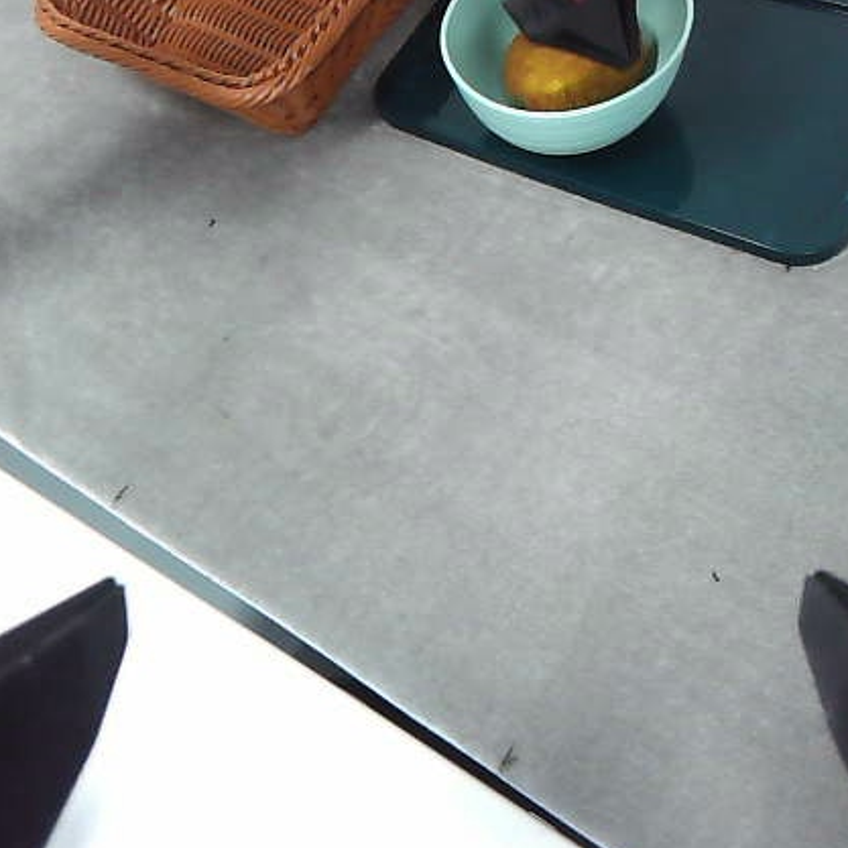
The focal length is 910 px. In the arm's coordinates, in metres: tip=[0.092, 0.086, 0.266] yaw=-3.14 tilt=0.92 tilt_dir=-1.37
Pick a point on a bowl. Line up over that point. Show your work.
Bowl: at (478, 51)
Where the gripper would land: (632, 804)
Gap right in the image ≈ -0.043 m
Gap up in the image ≈ 0.342 m
Image right, in the arm's axes = (cos(yaw), sin(yaw)) = (cos(-3.14), sin(-3.14)) = (-1.000, -0.002)
Image up, in the arm's axes = (-sin(yaw), cos(yaw)) = (0.002, -1.000)
Move = gap right · image right + gap up · image up = -0.043 · (-1.000, -0.002) + 0.342 · (0.002, -1.000) = (0.044, -0.342) m
New position = tip + move = (0.092, 0.086) + (0.044, -0.342) = (0.136, -0.256) m
Distance to move = √(0.044² + (-0.342)²) = 0.345 m
Lined up before moving (within 0.02 m)? 0.345 ≥ 0.02, so no
